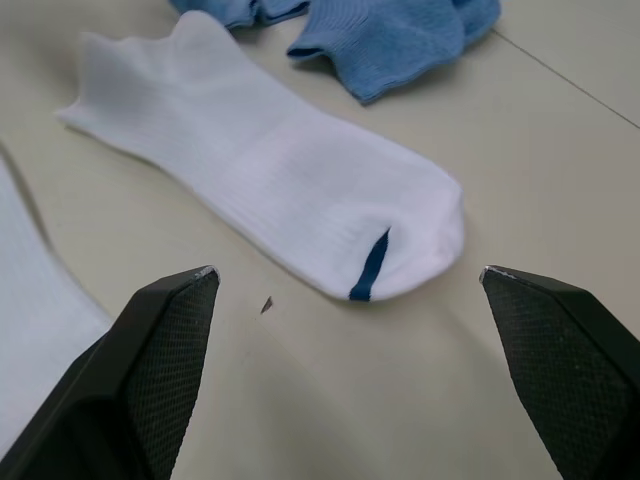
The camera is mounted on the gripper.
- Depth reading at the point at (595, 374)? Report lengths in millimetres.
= 62
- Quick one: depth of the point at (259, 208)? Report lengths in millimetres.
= 177
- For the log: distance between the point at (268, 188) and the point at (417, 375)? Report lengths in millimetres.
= 103
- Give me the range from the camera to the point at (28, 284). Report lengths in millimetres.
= 154
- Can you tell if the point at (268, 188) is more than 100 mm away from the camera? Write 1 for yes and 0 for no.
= 1
